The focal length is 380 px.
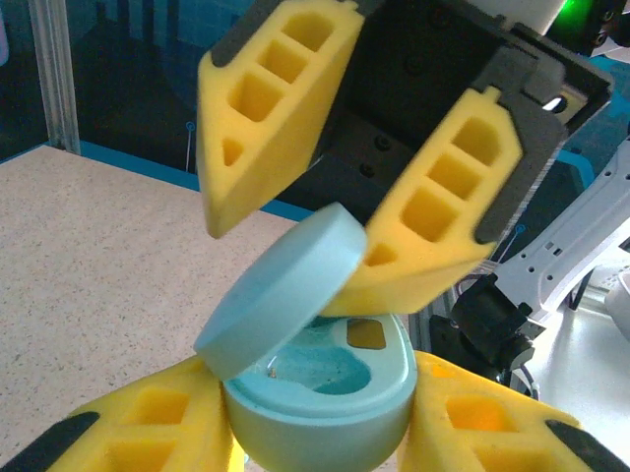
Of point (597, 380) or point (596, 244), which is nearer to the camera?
point (596, 244)

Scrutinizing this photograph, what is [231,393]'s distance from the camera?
6.5cm

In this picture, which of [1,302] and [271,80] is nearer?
[271,80]

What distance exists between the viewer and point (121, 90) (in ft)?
2.295

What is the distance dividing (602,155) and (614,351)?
0.331 meters

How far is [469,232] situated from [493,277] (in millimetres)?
373

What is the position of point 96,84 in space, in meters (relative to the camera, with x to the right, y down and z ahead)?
(-0.402, -0.280, 0.700)

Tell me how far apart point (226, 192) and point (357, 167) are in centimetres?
8.1

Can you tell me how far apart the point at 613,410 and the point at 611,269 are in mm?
318

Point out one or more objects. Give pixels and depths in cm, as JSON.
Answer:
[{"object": "open charging case", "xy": [325, 413], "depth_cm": 6.0}, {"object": "lid", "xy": [281, 290], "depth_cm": 5.9}]

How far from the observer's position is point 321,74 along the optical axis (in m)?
0.090

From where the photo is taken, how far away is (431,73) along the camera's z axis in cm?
11.6

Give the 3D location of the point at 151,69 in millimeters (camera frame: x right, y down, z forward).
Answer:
(-289, -293, 669)

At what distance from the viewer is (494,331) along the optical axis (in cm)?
40.0

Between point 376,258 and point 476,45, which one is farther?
point 476,45

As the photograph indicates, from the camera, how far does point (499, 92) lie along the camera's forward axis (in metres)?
0.091

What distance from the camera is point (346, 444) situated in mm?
61

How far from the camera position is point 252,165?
0.278 feet
